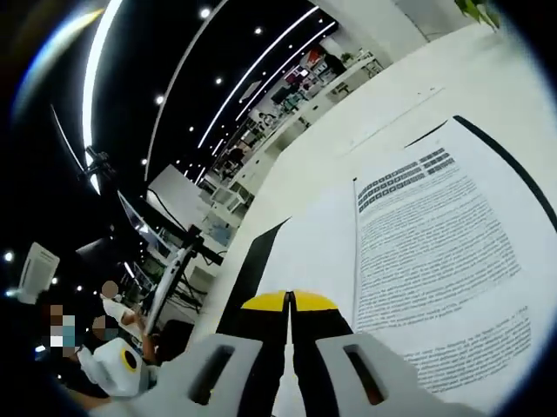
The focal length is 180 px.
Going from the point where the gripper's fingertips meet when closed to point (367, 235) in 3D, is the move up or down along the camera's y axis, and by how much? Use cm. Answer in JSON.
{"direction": "up", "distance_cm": 3.9}

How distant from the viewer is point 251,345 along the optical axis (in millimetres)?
54

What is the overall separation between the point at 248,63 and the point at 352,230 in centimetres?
546.8

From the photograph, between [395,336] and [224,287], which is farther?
[224,287]

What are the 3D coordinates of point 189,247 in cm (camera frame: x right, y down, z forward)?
(-28.4, 10.1, 48.0)

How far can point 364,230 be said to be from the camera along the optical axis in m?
0.178

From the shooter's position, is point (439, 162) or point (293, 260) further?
point (293, 260)

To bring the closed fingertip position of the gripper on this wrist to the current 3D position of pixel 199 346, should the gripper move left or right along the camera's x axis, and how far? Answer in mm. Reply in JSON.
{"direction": "left", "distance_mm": 35}

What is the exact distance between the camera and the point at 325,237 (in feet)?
0.747

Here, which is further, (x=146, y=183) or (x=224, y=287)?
(x=146, y=183)

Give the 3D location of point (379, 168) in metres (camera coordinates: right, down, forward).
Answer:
(0.124, -0.058, 0.216)

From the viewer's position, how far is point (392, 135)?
254 millimetres

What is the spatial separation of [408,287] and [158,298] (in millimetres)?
516

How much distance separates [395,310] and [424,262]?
4.1 cm

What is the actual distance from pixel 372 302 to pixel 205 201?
400.8 centimetres

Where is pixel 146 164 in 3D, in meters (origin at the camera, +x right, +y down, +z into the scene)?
(-3.091, -1.071, 3.114)

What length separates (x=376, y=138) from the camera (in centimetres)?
29.1

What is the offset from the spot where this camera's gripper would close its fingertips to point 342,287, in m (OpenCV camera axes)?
(0.048, 0.008, 0.029)

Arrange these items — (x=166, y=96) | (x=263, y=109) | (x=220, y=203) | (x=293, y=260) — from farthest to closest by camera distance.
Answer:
(x=263, y=109) → (x=220, y=203) → (x=166, y=96) → (x=293, y=260)

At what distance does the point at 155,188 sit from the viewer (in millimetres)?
3849

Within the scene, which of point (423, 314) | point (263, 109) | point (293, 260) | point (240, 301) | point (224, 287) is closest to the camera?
point (423, 314)

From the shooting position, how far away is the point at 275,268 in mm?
280

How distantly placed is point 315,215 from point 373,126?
238mm

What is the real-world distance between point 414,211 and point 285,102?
6.024m

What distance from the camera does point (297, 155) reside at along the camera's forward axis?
2.236ft

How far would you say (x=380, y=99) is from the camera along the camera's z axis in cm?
39.1

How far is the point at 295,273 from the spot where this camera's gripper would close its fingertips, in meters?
0.105
